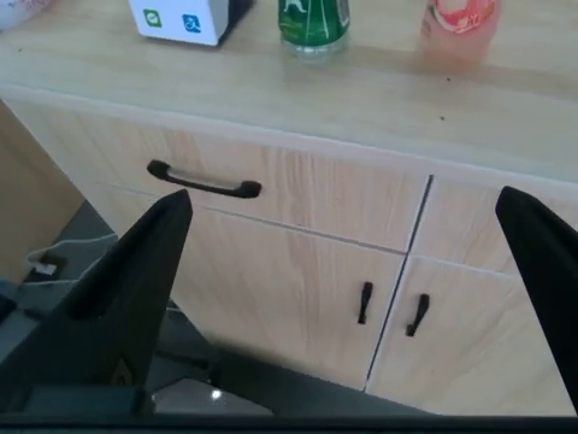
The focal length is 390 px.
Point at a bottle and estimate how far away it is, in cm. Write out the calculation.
Pixel: (313, 19)
Opposite edges: (281, 31), (347, 31)
Size in the image = 347 - 281 = 66 px
Real size ≈ 7.0 cm
Distance from the camera = focal length × real size / size in the image = 390 × 7.0 / 66 = 41.4 cm
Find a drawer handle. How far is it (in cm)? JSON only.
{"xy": [249, 188], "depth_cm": 45.8}
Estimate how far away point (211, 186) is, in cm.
47.8
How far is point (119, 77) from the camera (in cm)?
41.7
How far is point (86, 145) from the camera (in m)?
0.484
